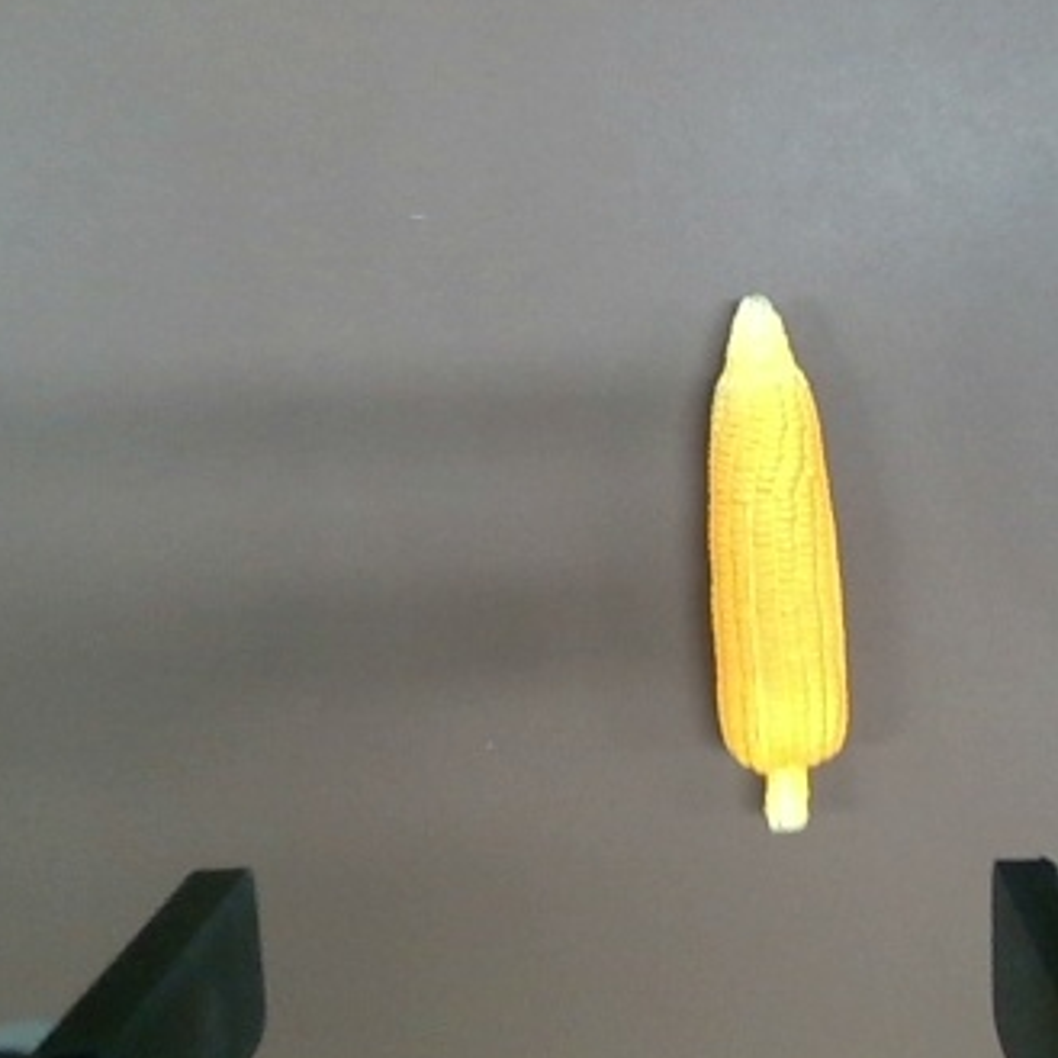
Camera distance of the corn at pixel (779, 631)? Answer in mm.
456 mm.

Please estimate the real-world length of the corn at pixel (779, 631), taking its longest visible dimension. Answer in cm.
About 20.7 cm, I think.

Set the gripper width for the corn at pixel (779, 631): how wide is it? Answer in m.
Just about 0.046 m.

